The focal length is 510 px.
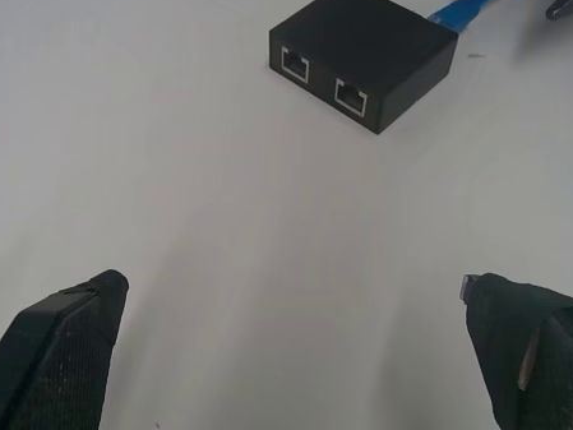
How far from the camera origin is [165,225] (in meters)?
0.16

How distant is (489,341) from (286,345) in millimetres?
63

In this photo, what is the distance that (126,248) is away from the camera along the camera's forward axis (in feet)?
0.52

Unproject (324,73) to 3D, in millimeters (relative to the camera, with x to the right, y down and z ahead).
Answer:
(14, -51, 188)

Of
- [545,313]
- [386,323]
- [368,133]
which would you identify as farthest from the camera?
[368,133]

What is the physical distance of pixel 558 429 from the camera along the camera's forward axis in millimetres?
70

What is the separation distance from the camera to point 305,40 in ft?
0.64

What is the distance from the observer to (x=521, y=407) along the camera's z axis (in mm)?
80

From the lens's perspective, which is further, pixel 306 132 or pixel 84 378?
pixel 306 132

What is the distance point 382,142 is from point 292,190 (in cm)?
3.9

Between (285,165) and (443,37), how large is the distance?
0.08 meters

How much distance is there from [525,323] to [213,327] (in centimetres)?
8.8

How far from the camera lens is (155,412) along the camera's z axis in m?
0.13

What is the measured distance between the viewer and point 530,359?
0.08 m

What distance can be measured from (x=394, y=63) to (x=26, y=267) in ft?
0.48

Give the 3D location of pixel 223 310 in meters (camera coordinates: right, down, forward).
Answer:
(-0.018, 0.028, 0.147)

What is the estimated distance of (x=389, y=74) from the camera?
0.604ft

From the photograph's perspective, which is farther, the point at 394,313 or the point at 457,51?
the point at 457,51

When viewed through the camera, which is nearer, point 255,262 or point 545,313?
point 545,313

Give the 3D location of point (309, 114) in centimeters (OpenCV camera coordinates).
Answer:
(0.8, -3.8, 19.3)

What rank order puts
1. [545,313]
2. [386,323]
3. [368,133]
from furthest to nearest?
[368,133] → [386,323] → [545,313]

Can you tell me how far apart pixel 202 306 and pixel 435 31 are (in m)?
0.14

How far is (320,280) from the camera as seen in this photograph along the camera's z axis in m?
0.15
